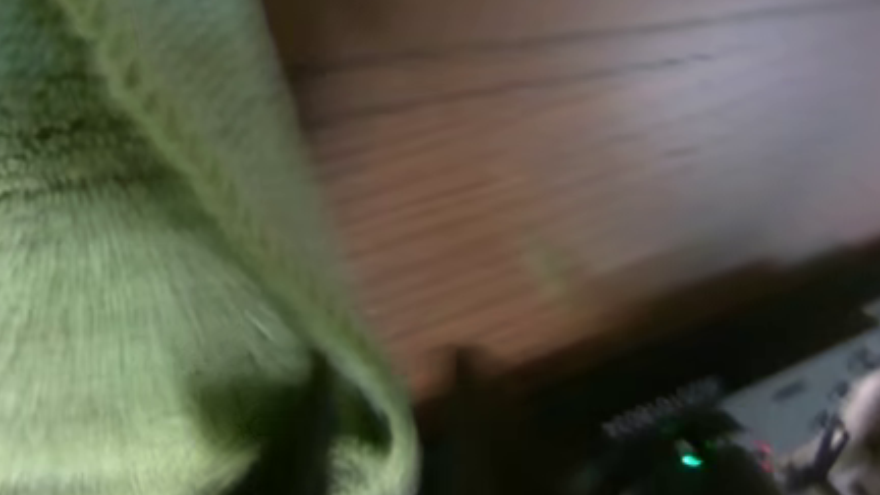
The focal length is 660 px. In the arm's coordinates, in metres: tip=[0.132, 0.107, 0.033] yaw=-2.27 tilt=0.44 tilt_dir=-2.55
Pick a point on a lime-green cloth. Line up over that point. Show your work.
Lime-green cloth: at (39, 294)
Where the gripper would land: (304, 245)
Gap right in the picture ≈ -0.045 m
Gap up in the picture ≈ 0.001 m
Picture right, in the arm's axes = (cos(yaw), sin(yaw)) = (cos(-2.27), sin(-2.27)) = (-0.644, -0.765)
Picture up, in the arm's axes = (-sin(yaw), cos(yaw)) = (0.765, -0.644)
Move = gap right × picture right + gap up × picture up = -0.045 × (-0.644, -0.765) + 0.001 × (0.765, -0.644) = (0.030, 0.034) m
New position = tip + move = (0.132, 0.107) + (0.030, 0.034) = (0.162, 0.141) m
Distance to move = √(0.030² + 0.034²) = 0.045 m
Lined up to begin with (within 0.02 m)? 0.045 ≥ 0.02, so no
